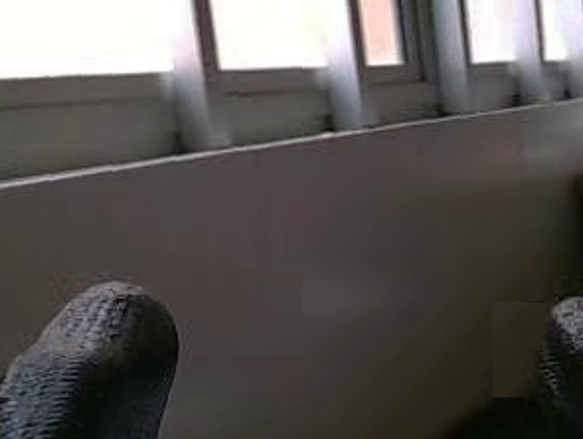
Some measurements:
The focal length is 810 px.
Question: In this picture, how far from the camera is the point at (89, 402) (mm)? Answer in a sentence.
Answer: The point at (89, 402) appears at a camera distance of 74 mm.

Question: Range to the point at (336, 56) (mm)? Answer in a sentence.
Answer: From the lens, the point at (336, 56) is about 668 mm away.

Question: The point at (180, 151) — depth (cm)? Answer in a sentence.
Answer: The z-distance from the camera to the point at (180, 151) is 54.3 cm.

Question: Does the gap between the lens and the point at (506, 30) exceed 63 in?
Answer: No

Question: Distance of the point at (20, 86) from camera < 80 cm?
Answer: Yes

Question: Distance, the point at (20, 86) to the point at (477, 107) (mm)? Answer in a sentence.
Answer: Between the point at (20, 86) and the point at (477, 107), the distance is 544 mm.

